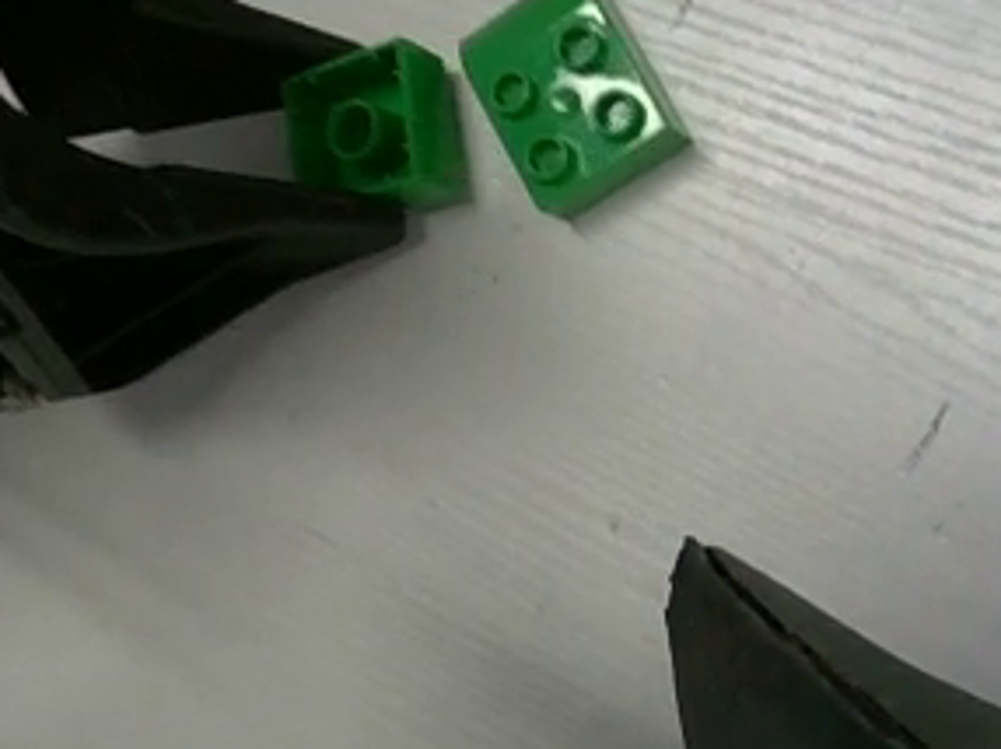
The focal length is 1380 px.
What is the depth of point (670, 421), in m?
0.289
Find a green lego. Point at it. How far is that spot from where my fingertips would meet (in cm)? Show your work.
Where the fingertips would meet: pixel (303, 576), depth ≈ 14.9 cm
Green lego: pixel (582, 113), depth ≈ 27.7 cm
Forward = object depth - fingertip depth = 27.7 - 14.9 = 12.8 cm
Right of the fingertips ≈ 5.1 cm
Down from the fingertips ≈ -7.9 cm
Total distance = √(forward² + right² + down²) = √(12.8² + 5.1² + (-7.9)²) = 15.9 cm
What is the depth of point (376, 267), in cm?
32.0
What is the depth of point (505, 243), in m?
0.305
